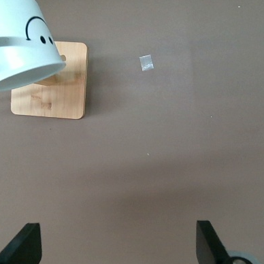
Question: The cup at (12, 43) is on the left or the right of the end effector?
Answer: left

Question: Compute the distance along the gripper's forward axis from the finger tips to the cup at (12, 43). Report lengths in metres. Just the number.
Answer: 0.102

